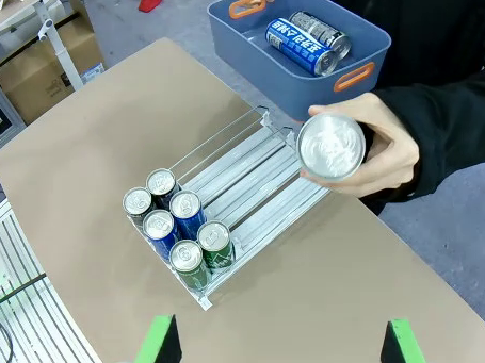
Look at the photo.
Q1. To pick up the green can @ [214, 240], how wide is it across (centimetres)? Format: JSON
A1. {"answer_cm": 4.5}

